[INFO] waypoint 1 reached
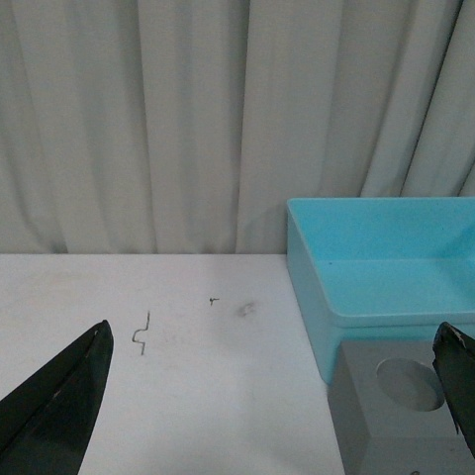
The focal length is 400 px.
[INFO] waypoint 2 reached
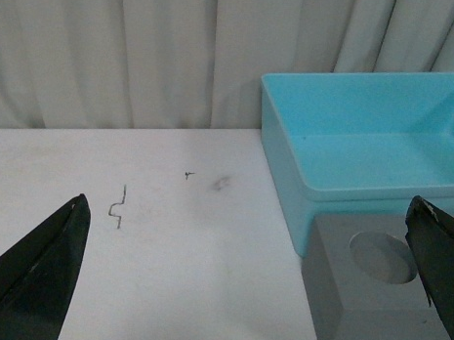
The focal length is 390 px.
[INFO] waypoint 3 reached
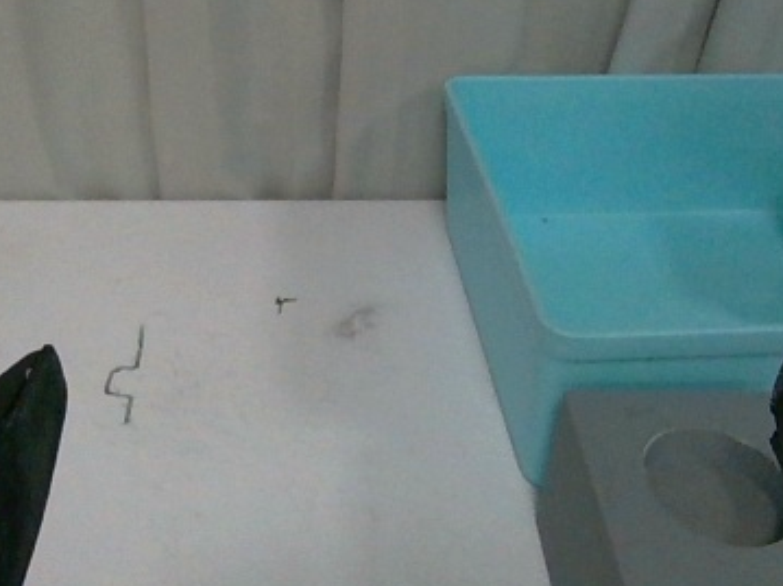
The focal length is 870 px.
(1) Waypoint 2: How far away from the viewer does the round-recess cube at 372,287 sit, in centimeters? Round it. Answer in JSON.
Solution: {"value_cm": 28}
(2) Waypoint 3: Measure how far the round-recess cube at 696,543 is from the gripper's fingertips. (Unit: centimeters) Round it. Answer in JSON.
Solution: {"value_cm": 24}
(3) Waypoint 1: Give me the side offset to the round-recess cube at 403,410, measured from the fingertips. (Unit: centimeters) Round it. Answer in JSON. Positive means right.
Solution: {"right_cm": 12}
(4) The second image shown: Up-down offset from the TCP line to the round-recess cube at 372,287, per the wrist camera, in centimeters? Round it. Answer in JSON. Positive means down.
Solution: {"down_cm": 18}
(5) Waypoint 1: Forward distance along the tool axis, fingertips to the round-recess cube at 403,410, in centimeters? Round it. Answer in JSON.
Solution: {"value_cm": 11}
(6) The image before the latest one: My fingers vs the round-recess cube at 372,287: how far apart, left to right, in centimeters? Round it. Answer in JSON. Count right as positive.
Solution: {"right_cm": 11}
